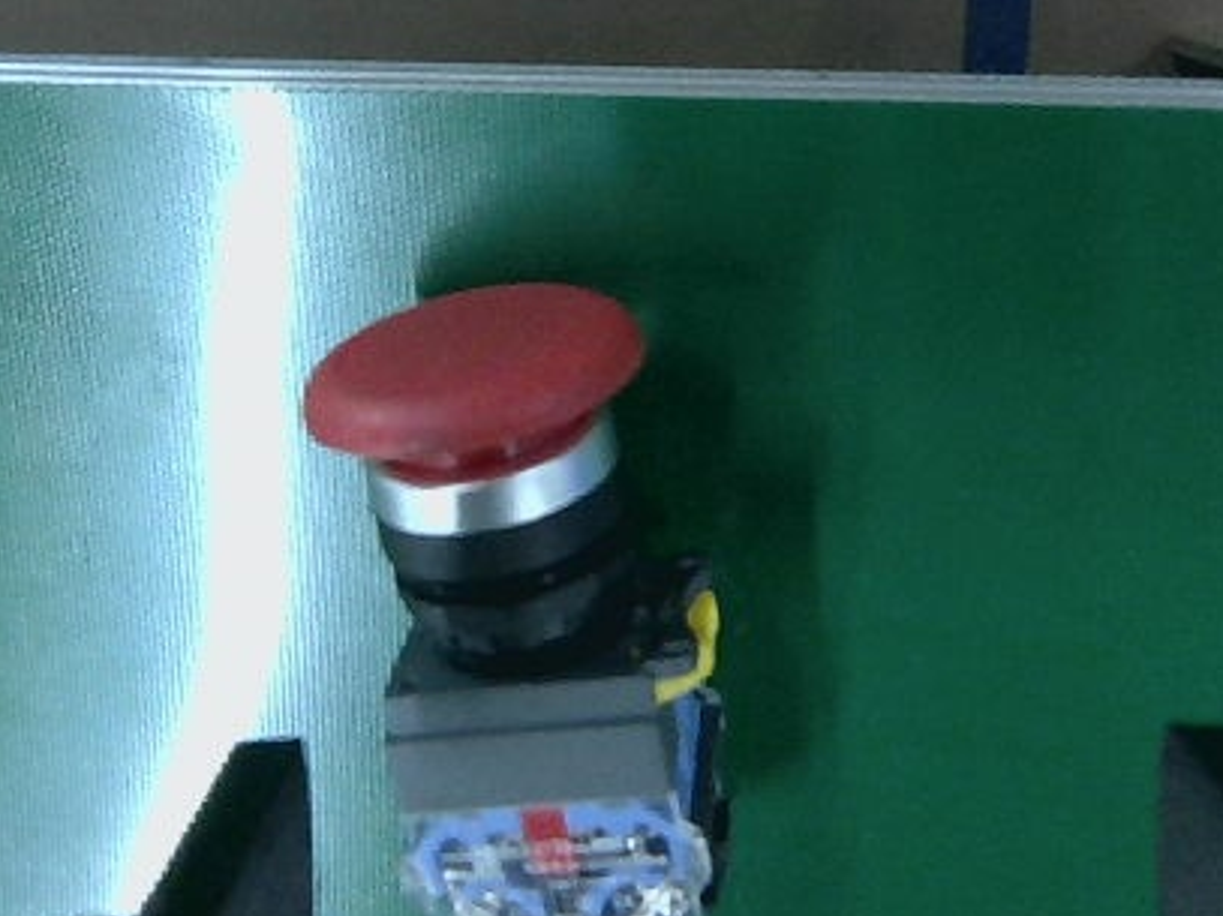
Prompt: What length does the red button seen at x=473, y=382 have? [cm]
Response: 4

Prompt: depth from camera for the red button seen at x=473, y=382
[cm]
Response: 15

